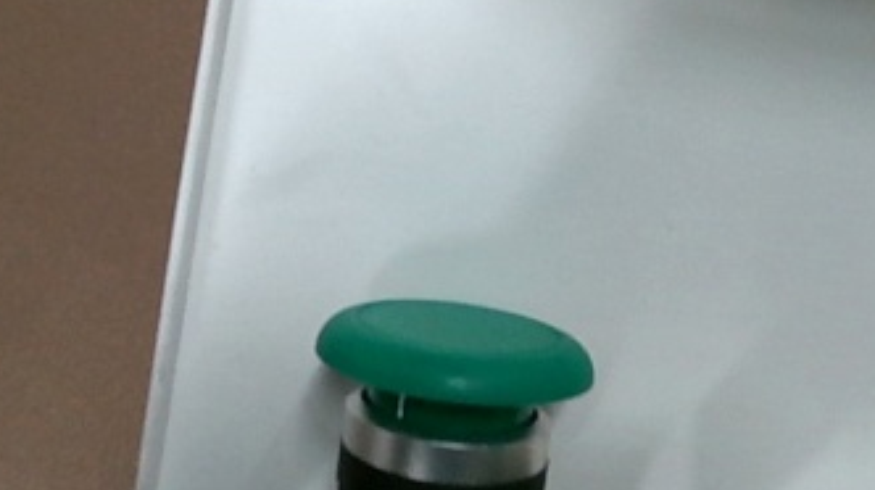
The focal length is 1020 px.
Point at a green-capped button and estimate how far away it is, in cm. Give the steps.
Pixel: (451, 370)
Endpoints: (321, 358), (588, 384)
Size in pixels = √((588 − 321)² + (384 − 358)²) = 268 px
True size ≈ 3.6 cm
Depth = focal length × true size / size in pixels = 1020 × 3.6 / 268 = 13.7 cm
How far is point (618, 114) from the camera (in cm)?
16.7
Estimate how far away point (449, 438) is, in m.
0.128
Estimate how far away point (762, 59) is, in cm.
17.0
